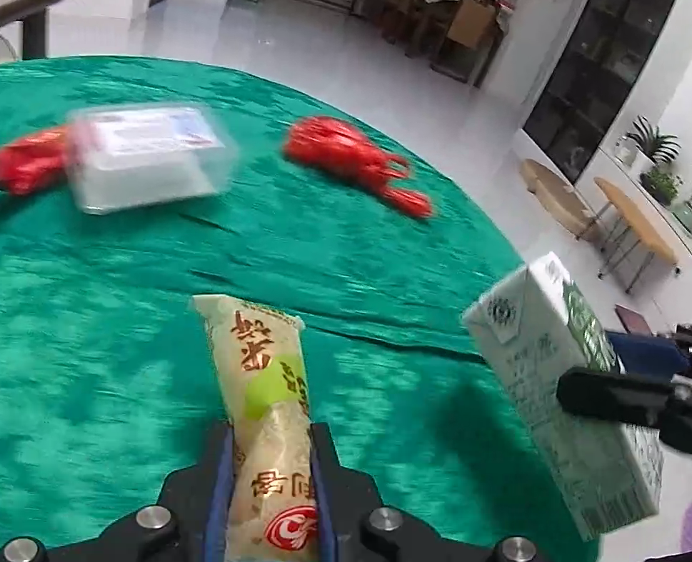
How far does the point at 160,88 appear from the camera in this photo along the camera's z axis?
37.2 cm

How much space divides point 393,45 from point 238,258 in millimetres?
4288

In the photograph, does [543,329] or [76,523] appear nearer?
[76,523]

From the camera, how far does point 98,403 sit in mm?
146

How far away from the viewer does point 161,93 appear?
1.199ft

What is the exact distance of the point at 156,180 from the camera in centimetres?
21.6

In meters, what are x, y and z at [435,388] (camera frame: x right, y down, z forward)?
(0.047, 0.054, 0.217)

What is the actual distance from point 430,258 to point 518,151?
104.13 inches

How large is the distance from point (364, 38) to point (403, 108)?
185.5 cm

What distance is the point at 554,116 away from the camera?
251.7cm

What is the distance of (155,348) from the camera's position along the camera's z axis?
0.573 feet

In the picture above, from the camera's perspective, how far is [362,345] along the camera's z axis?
219 mm

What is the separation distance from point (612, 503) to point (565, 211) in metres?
2.080

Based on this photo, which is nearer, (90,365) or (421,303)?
(90,365)

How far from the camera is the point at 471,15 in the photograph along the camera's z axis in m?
3.275

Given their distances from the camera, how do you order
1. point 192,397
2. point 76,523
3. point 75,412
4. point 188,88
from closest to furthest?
1. point 76,523
2. point 75,412
3. point 192,397
4. point 188,88

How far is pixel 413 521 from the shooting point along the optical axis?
2.89 inches

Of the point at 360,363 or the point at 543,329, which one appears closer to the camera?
the point at 543,329

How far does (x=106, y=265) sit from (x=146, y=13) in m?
2.931

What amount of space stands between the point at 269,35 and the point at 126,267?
9.454 feet

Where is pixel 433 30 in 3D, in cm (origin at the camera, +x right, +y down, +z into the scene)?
(90.9, -232.6, 356.7)

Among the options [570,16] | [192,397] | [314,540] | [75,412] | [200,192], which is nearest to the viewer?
[314,540]

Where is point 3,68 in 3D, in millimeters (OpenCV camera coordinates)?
(-352, -246, 326)
